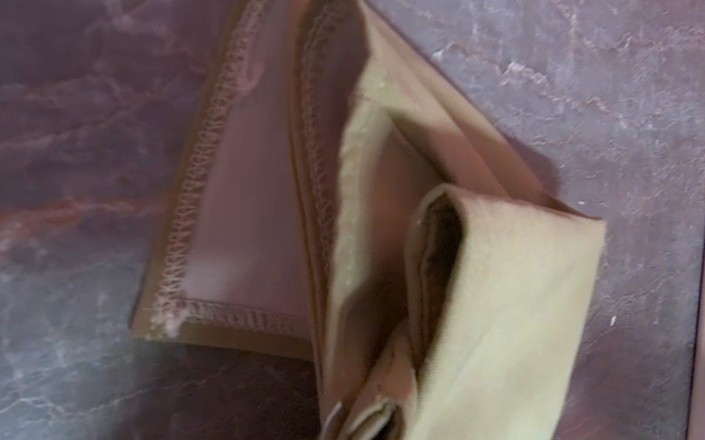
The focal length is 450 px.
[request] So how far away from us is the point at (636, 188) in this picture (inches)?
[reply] approximately 12.8 inches
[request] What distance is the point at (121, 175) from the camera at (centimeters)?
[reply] approximately 12.8 centimeters
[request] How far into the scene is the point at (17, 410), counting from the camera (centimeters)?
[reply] approximately 11.6 centimeters
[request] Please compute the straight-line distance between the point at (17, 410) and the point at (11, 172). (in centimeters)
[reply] approximately 5.7 centimeters
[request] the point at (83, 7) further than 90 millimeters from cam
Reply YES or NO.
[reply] YES
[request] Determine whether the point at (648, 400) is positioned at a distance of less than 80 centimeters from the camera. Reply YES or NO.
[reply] YES
